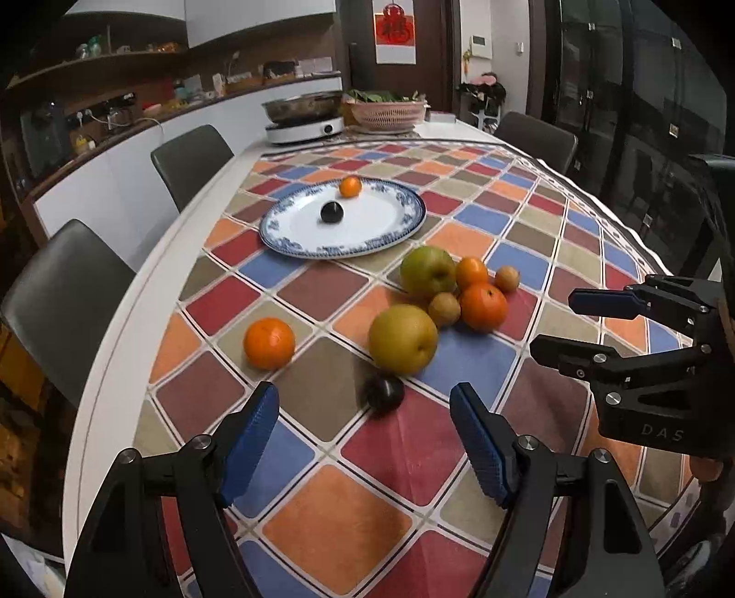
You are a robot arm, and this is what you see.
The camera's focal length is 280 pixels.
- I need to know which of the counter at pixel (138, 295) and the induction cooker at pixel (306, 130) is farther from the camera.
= induction cooker
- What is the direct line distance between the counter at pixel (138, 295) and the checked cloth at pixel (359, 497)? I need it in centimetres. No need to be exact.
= 36
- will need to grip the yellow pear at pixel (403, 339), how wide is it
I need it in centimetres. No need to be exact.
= 5
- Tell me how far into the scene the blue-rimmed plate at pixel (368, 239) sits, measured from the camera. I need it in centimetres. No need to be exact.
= 31
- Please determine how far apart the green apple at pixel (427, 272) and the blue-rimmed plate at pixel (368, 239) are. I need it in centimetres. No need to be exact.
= 11
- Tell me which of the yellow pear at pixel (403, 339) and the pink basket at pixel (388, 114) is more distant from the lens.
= pink basket
